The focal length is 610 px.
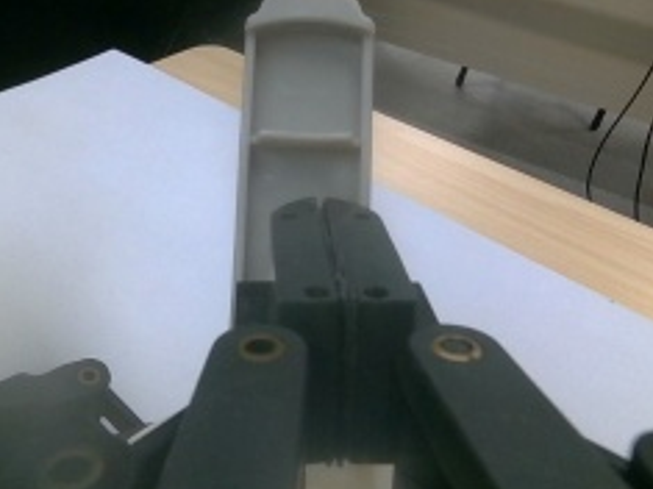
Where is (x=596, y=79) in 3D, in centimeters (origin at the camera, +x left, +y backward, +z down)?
(-55.9, -130.5, -34.8)

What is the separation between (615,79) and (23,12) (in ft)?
3.696

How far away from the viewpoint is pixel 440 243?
0.318 metres

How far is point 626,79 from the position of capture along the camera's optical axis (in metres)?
1.270

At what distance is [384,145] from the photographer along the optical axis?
42.3 centimetres

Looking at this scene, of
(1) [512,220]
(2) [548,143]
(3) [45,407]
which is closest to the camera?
(3) [45,407]

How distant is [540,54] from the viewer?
1.338m

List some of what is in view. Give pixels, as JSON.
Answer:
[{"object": "pale grey handle", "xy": [307, 143]}]

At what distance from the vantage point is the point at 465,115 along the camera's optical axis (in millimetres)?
1761

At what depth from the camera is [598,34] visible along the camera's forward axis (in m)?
1.252

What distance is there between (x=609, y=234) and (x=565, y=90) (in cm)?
109.6

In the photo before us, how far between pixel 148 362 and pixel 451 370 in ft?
0.664

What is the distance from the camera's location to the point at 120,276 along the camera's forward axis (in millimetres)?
283

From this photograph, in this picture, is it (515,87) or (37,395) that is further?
(515,87)

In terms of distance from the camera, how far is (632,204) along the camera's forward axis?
148.5cm

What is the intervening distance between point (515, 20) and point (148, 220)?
48.23 inches

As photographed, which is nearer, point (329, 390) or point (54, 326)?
point (329, 390)

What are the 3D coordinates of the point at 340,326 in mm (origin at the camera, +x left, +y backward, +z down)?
(-2, -84, 11)
